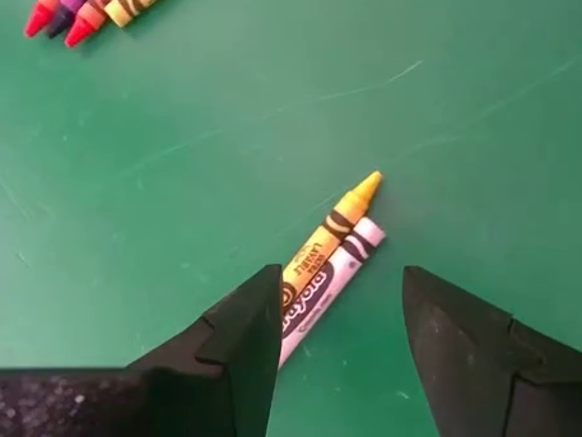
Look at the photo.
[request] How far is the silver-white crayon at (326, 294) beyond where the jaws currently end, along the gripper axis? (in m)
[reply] approx. 0.010m
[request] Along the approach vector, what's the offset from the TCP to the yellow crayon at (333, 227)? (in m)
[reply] approx. 0.019m
